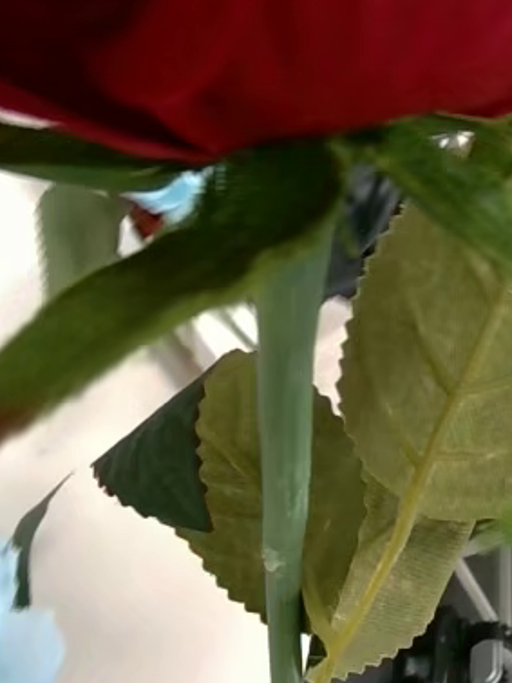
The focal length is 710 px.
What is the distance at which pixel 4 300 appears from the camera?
540 mm

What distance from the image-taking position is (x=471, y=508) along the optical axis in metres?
0.090

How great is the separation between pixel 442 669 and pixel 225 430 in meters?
2.396

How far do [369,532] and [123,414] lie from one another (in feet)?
1.685

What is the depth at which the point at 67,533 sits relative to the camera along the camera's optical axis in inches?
19.11

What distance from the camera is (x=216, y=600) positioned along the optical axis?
578 millimetres

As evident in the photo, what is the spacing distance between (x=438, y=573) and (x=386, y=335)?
0.035 m

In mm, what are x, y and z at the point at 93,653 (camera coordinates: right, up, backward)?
(-107, -205, -455)

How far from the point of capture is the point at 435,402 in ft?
0.280

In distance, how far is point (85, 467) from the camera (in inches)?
20.84

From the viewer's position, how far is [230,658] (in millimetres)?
560

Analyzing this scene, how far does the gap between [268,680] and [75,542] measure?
22.5 centimetres

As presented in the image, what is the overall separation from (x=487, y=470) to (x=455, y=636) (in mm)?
2550

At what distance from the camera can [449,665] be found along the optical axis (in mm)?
2201

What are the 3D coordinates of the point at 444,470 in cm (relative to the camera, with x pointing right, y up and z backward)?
(2.4, -1.7, -8.8)

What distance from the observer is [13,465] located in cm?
47.6

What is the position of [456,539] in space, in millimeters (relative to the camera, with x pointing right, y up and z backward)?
(27, -27, -93)
